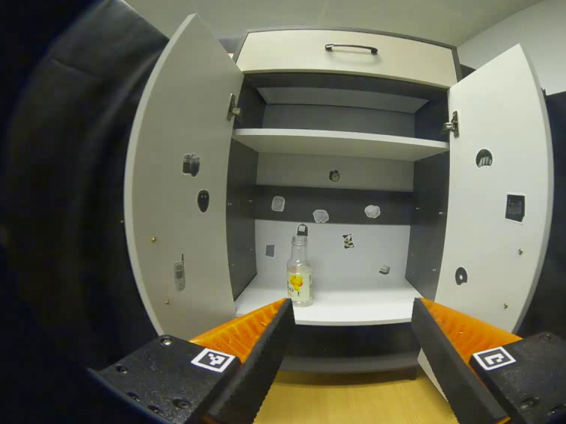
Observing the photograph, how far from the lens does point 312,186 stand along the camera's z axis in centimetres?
70.7

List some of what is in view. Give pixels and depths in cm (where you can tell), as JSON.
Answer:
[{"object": "clear bottle", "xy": [299, 272]}, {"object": "dark handle", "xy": [351, 48], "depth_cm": 38.3}]

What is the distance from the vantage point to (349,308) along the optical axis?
52.5cm

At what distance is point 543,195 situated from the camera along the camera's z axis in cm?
14.6

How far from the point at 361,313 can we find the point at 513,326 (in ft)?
1.156

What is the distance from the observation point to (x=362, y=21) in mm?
1388

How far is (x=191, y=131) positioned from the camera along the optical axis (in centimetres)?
32.1

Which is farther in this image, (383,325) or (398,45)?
(383,325)

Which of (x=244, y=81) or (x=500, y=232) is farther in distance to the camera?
(x=244, y=81)

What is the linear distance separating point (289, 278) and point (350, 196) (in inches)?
12.89

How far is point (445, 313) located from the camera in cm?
10.4

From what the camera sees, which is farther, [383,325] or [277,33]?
[383,325]

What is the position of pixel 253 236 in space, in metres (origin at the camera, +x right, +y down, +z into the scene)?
(-0.093, 0.085, 0.740)

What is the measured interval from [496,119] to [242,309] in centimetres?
66.3

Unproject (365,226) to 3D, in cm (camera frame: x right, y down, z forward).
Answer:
(24.4, 5.2, 68.3)

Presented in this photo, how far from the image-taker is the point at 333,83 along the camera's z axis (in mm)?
463

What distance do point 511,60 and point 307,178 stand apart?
0.621 metres

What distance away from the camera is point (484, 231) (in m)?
0.270
